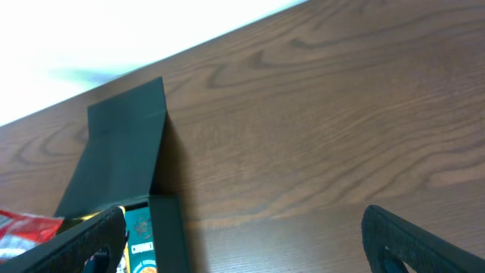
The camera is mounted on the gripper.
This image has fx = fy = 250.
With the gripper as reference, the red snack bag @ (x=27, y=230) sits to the left.
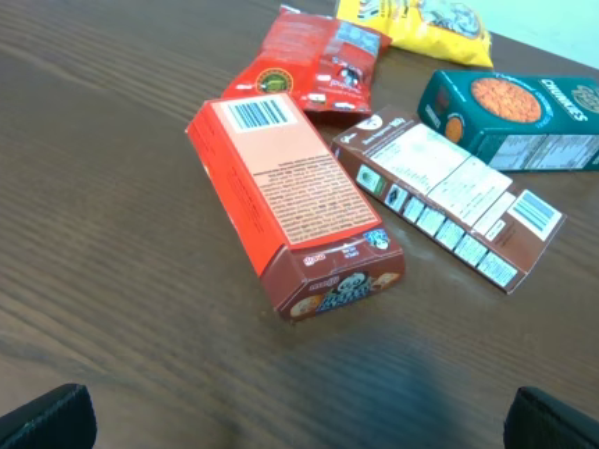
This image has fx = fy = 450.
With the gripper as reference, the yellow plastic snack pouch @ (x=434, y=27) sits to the right.
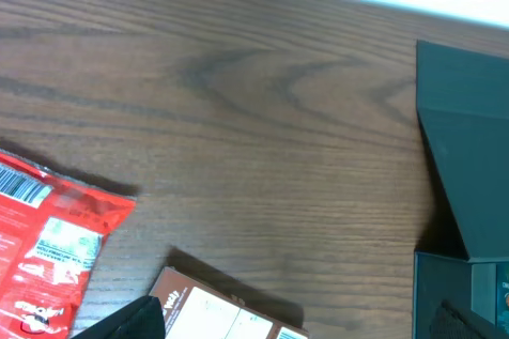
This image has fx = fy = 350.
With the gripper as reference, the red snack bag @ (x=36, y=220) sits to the left.
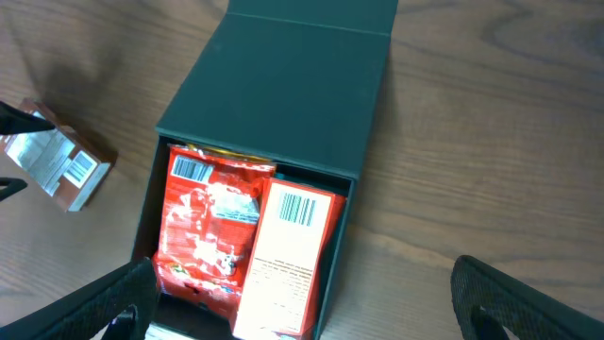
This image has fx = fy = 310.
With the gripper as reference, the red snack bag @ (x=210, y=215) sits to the left.
